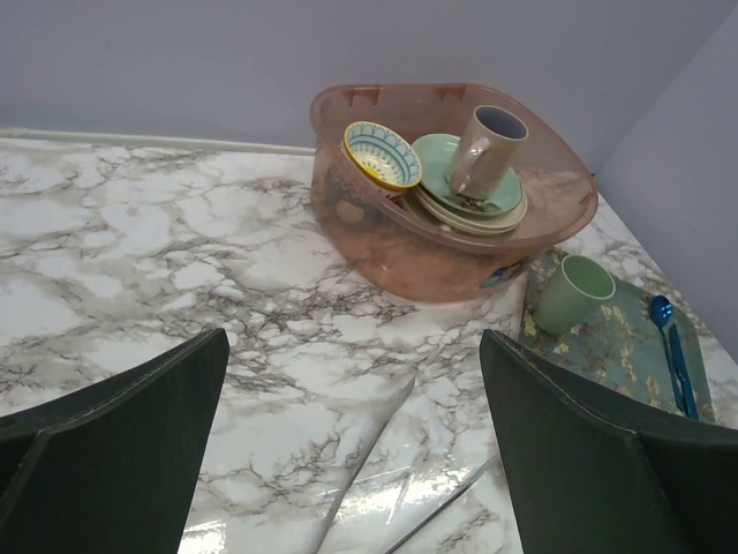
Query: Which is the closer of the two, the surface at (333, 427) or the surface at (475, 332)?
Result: The surface at (333, 427)
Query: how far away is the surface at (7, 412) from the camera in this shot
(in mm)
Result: 409 mm
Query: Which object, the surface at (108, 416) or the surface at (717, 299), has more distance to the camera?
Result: The surface at (717, 299)
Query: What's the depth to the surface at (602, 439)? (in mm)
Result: 70 mm
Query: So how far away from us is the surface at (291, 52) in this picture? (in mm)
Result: 652 mm
